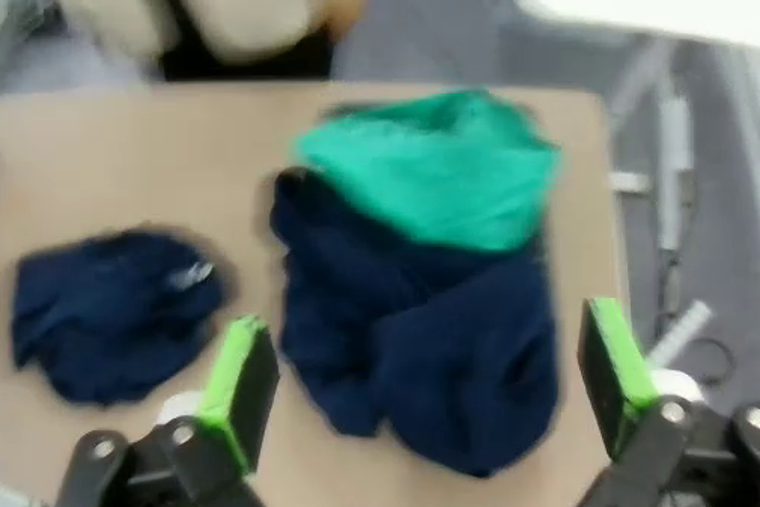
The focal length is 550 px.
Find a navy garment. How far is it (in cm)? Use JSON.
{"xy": [426, 339], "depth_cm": 42.5}
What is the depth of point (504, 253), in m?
0.486
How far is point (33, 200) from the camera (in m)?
0.617
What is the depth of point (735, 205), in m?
1.645
